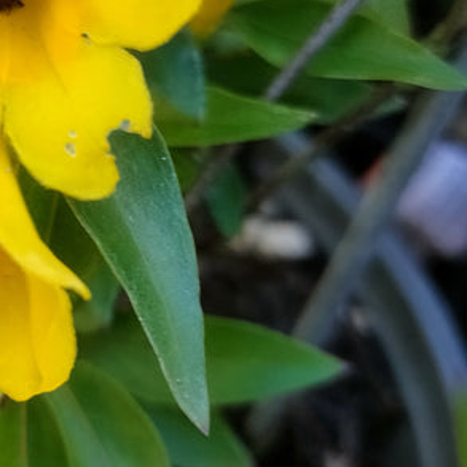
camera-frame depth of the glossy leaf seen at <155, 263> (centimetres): 11.3
